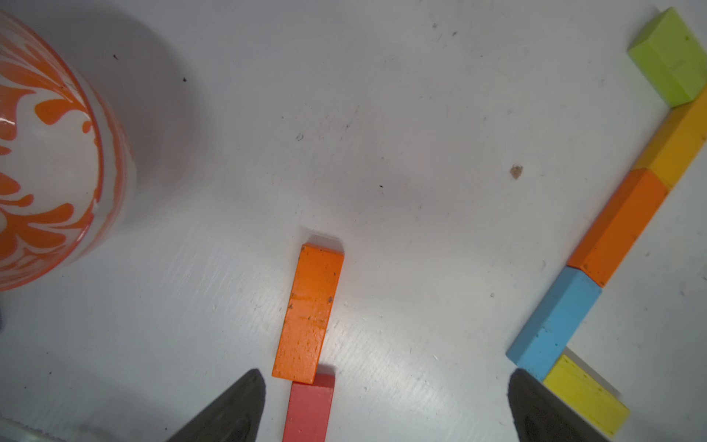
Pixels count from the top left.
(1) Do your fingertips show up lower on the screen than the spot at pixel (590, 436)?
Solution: no
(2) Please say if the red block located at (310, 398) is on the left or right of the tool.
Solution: left
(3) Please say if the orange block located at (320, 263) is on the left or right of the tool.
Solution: left
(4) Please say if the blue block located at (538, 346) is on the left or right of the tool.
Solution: right
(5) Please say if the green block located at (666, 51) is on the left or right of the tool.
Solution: right
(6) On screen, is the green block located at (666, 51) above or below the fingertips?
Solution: above
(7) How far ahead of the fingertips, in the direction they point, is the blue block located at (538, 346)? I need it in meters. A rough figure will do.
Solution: 0.08 meters
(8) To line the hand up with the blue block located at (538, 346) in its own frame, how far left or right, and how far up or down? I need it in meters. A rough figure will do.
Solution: right by 0.13 meters, then down by 0.07 meters
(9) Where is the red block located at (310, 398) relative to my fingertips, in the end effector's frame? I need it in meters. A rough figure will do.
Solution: left by 0.05 meters, then down by 0.09 meters, then forward by 0.05 meters
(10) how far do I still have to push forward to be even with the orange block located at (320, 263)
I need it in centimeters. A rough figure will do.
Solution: 8 centimeters
